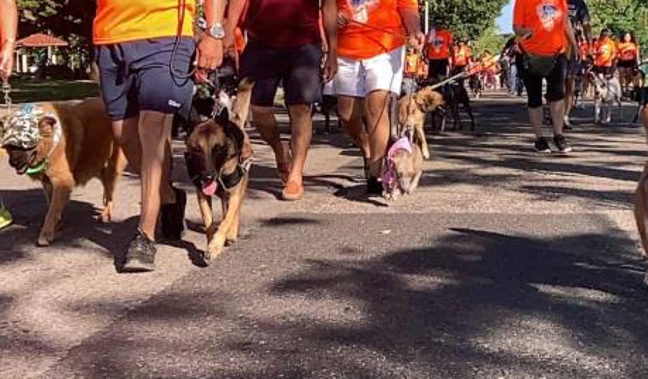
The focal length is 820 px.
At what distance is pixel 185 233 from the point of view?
5.24 meters

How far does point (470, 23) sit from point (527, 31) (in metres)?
70.7

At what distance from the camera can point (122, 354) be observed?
310 cm

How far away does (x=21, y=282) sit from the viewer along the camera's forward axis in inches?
165

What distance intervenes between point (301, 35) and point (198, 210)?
1.51m

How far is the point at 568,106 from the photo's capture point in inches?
522

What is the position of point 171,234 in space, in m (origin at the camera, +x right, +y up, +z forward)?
(-0.92, -0.27, 5.09)

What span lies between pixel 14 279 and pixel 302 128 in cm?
265

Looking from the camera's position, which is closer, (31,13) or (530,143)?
(530,143)

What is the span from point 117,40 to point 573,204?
11.1ft

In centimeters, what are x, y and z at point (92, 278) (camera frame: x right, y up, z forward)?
(-116, -44, 425)

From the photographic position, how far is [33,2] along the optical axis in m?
47.2

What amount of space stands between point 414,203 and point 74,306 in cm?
307

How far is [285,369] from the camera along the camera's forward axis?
9.47 feet

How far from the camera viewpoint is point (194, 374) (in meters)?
2.88

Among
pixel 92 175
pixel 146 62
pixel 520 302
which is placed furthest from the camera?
pixel 92 175

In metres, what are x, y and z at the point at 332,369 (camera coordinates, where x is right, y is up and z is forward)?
(0.03, -0.63, 2.87)

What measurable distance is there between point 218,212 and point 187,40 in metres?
1.92

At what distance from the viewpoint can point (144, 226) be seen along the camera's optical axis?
4399mm

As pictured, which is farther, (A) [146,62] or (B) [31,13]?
(B) [31,13]

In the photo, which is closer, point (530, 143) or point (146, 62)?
point (146, 62)

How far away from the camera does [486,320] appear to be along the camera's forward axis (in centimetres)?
336

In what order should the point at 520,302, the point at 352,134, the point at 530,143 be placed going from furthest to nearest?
the point at 530,143 → the point at 352,134 → the point at 520,302
